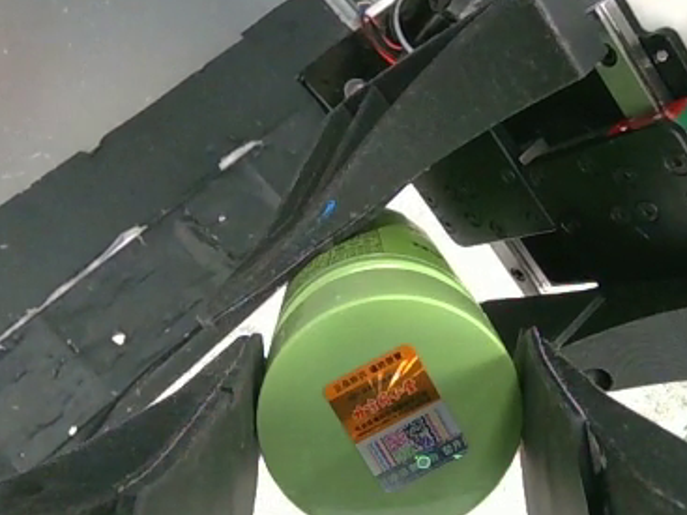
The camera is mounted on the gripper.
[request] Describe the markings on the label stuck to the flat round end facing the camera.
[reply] The label has an orange part with printed characters and a silvery part with a square code pattern.
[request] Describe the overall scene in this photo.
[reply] A close-up view shows a green, rounded container between two dark gripper fingers. Black mechanical parts and a few wires are visible toward the top, with a scuffed black surface on the left. Bright white areas show through in the background.
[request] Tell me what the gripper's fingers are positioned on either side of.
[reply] The dark gripper fingers are on either side of a green cylindrical container.
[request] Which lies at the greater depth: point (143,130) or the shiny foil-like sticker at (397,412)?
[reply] point (143,130)
